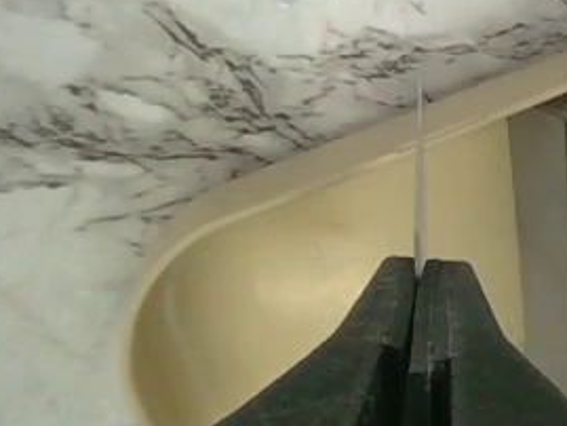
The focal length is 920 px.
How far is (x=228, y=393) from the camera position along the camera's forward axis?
0.926 feet

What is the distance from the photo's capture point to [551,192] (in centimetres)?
24.7

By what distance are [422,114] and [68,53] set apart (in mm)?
95

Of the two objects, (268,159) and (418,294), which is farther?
(268,159)

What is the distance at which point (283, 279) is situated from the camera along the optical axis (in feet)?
0.90

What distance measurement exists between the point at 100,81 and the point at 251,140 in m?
0.04

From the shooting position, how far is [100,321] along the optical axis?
0.27 metres

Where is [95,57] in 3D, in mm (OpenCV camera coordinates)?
(-48, -41, 254)

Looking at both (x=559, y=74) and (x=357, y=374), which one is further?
(x=559, y=74)

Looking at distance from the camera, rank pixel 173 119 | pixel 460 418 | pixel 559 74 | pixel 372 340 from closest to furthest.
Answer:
pixel 460 418 < pixel 372 340 < pixel 559 74 < pixel 173 119

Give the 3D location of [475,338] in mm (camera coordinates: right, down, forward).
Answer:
(22, 14, 102)

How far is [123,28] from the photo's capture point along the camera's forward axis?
0.25m

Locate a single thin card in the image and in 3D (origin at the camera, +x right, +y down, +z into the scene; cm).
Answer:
(420, 178), at (3.8, -1.0, 24.8)

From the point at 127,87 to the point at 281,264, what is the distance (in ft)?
0.21

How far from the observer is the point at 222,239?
0.27m

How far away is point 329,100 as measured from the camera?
264 mm

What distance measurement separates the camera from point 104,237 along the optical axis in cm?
26.7

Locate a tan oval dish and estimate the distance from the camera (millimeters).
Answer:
[283, 260], 272 millimeters
